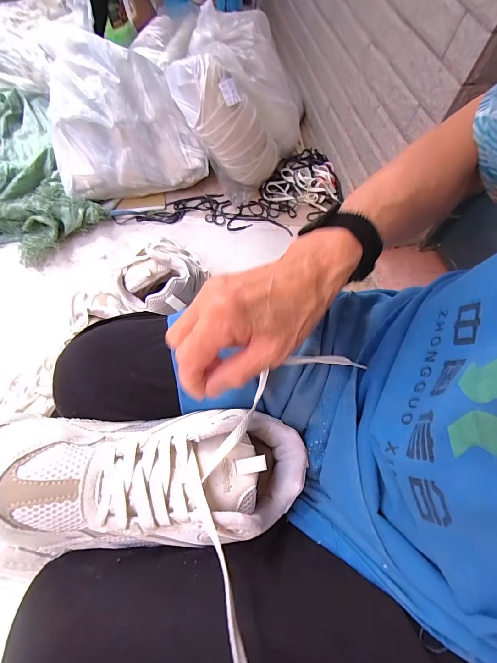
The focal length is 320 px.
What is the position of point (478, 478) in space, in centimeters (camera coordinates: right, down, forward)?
(12.4, 7.9, 17.1)

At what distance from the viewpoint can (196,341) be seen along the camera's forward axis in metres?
0.192

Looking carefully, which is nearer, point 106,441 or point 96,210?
point 106,441

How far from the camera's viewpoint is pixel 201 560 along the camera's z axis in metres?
0.228

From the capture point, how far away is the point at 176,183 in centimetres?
93.5

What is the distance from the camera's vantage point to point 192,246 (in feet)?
2.951

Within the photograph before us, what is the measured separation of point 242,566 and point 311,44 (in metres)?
1.360

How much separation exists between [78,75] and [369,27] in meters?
0.737

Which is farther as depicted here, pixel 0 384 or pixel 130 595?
pixel 0 384

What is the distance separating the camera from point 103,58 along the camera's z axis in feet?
2.695

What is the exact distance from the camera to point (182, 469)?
22.6 cm

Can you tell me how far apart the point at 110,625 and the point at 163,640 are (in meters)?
0.034

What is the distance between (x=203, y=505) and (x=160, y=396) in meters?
0.093

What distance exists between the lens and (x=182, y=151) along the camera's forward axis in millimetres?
904

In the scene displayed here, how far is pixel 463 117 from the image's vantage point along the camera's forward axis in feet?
0.832

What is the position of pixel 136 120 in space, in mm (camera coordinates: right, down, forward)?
(-307, -578, 853)

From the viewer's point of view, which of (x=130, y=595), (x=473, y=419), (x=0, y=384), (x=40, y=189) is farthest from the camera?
(x=40, y=189)

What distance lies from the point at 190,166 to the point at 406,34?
57.9 cm

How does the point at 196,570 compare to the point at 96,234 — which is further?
the point at 96,234

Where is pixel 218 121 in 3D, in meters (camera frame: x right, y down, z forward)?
(-0.079, -0.545, 0.808)

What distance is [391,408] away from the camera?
0.759ft

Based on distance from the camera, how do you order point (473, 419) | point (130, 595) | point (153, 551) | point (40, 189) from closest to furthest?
point (473, 419) < point (130, 595) < point (153, 551) < point (40, 189)

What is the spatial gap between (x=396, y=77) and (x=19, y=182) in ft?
3.303
